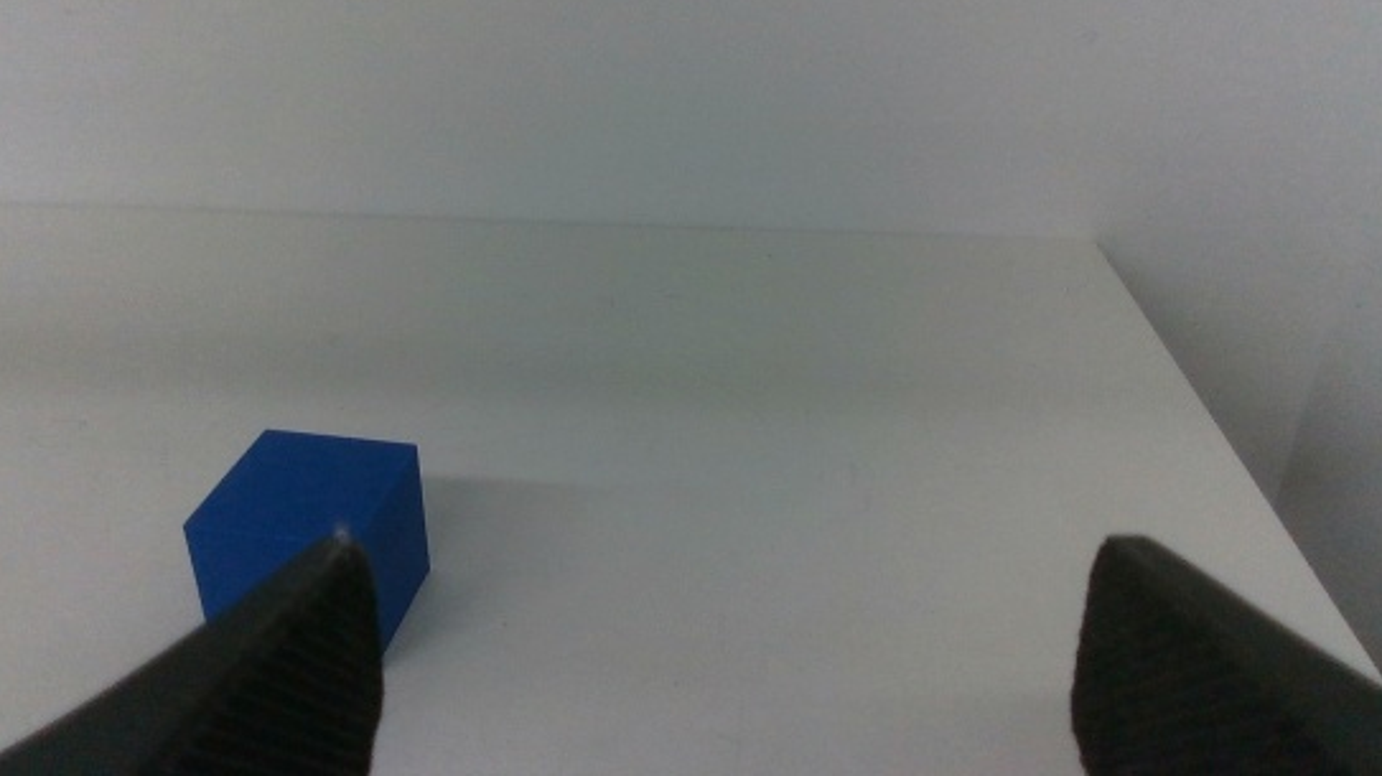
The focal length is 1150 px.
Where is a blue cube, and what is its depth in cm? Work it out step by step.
Location: (309, 487)
Edge pixels: (187, 523), (425, 547)
Apparent span = sqrt((425 - 187)^2 + (547 - 523)^2) = 239 px
Physical span ≈ 7.4 cm
Depth = focal length * physical span / apparent span = 1150 * 7.4 / 239 = 35.6 cm
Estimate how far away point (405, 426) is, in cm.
46.6
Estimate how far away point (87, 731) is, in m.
0.08
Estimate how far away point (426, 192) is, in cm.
65.0
